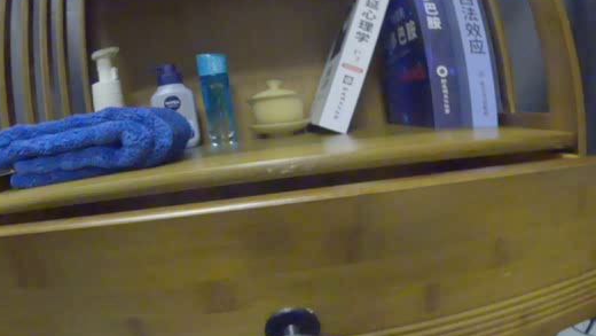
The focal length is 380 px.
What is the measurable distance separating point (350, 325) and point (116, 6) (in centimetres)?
63.1

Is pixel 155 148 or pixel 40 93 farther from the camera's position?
pixel 40 93

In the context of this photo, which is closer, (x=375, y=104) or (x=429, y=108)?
(x=429, y=108)

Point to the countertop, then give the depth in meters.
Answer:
[335, 155], 0.243 meters

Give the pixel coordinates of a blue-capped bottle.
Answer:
(172,94)

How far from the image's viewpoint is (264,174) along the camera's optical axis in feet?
0.773

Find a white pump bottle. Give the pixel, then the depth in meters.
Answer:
[106, 80], 0.472 meters

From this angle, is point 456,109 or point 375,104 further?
point 375,104

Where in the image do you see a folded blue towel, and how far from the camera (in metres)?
(88,143), 0.272 metres

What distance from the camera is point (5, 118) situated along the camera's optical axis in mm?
308

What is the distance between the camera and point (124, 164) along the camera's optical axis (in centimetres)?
27.9

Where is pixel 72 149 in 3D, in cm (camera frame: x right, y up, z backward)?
(-18.5, 2.2, -27.2)

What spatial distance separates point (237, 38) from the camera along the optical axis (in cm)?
56.6

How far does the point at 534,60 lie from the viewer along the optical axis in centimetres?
67.6

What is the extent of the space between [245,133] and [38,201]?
371 mm

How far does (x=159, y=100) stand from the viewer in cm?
49.6

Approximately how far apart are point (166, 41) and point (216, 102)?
175 millimetres

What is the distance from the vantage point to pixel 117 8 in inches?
20.73

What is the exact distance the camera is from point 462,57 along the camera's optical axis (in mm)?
370

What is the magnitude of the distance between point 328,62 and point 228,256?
440 mm

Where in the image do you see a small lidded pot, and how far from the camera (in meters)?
(277, 109), 0.480 meters

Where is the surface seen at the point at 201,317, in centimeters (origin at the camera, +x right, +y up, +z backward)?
(-4.7, -8.3, -16.6)
